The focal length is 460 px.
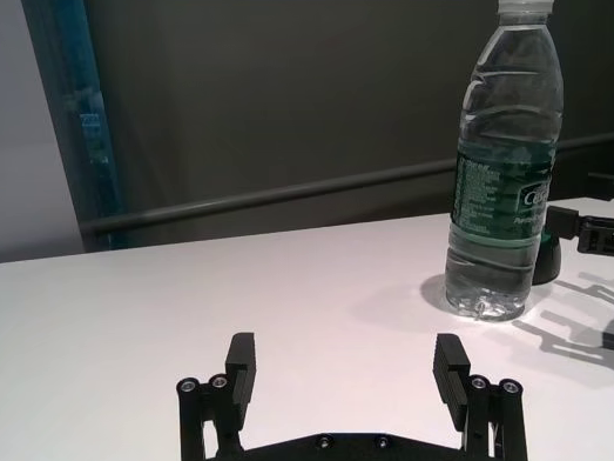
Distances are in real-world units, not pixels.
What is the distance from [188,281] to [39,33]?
29.6 centimetres

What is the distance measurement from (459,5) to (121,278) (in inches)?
32.45

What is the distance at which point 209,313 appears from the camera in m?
0.356

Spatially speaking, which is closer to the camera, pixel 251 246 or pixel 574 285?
pixel 574 285

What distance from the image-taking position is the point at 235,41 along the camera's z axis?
2.593 ft

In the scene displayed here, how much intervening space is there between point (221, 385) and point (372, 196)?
857 millimetres

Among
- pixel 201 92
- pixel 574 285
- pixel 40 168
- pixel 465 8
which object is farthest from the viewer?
pixel 465 8

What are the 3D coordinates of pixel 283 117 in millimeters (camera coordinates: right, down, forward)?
(-44, -214, 868)

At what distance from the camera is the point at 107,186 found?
0.815m

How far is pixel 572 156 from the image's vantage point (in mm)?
1061

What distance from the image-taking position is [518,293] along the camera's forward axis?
0.315 meters

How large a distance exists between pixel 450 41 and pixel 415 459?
0.960 metres

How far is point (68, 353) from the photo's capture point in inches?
12.57

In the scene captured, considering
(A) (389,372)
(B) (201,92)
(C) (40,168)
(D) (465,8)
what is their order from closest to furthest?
(A) (389,372) < (C) (40,168) < (B) (201,92) < (D) (465,8)

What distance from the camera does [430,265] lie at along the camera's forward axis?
1.346ft

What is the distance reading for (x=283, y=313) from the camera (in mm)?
351

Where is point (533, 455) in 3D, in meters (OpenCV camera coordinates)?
(0.113, 0.112, 0.225)

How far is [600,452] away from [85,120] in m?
0.796

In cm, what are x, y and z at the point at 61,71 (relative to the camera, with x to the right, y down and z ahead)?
(-31.3, -20.3, 58.8)

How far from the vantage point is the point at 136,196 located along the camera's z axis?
84.3 centimetres

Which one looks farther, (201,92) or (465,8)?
(465,8)

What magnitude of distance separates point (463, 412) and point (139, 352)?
248 mm

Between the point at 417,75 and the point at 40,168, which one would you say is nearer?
the point at 40,168
